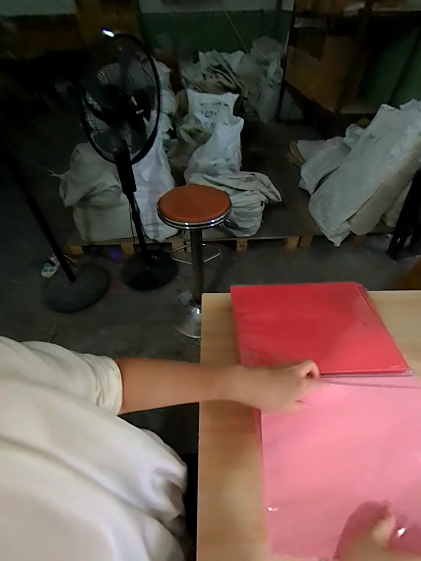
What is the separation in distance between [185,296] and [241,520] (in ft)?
4.445

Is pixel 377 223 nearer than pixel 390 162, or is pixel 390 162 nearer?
pixel 390 162

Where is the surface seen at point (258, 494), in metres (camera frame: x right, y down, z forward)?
(0.070, 0.315, 0.383)

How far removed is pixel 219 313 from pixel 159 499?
350 millimetres

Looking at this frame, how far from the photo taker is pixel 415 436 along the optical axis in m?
0.394

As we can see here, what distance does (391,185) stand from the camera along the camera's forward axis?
1.732 m

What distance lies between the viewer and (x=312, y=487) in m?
0.352

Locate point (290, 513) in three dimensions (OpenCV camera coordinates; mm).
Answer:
(103, 299, 334)

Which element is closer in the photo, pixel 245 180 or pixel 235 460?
pixel 235 460

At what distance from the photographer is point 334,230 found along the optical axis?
6.185 feet

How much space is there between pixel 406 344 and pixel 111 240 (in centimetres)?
185.8

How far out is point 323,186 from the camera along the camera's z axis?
6.665 ft

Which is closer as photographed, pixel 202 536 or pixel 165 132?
pixel 202 536

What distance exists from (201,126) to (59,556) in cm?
249.3

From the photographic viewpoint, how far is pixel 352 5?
1.890 metres

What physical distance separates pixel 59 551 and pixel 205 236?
1768 millimetres

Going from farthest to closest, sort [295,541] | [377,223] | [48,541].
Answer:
[377,223] > [295,541] > [48,541]

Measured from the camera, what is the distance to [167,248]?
2000 millimetres

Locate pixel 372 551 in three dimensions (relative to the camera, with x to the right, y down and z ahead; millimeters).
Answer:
(177, 296, 284)

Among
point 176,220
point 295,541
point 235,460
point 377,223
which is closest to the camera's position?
point 295,541

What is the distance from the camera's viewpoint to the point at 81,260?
6.353ft

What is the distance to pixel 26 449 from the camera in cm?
21.1

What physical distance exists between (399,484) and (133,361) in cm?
41.4
